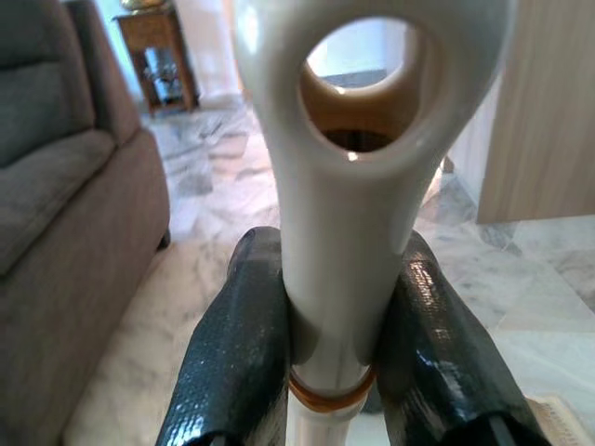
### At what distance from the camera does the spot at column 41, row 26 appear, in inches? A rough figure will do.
34 inches

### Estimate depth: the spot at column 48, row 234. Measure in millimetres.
825 millimetres

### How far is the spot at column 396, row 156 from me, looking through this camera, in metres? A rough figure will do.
0.06 metres

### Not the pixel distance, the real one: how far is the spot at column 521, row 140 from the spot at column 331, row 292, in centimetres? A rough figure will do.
126 centimetres

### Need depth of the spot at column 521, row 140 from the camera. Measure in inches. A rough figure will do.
44 inches

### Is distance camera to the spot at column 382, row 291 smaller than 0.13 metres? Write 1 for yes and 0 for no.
1

